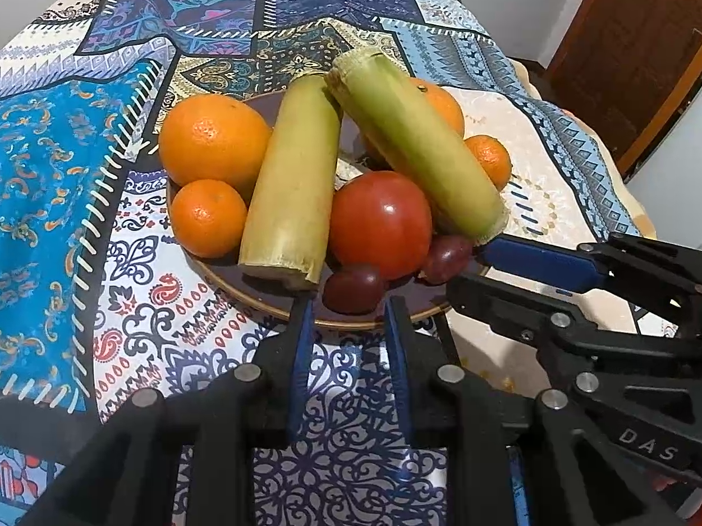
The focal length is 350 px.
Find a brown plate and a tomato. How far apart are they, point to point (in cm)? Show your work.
Brown plate: pixel (262, 295), depth: about 13.1 cm
Tomato: pixel (380, 221), depth: about 13.7 cm
Offset across the image: about 5.5 cm
Depth offset = 13.7 - 13.1 = 0.6 cm
Total distance = sqrt(offset across the image^2 + depth offset^2) = sqrt(5.5^2 + 0.6^2) = 5.5 cm
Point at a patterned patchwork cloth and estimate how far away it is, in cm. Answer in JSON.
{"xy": [63, 267], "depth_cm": 13.1}
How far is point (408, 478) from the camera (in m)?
0.116
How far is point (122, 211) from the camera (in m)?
0.158
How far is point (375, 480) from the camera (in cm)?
11.4
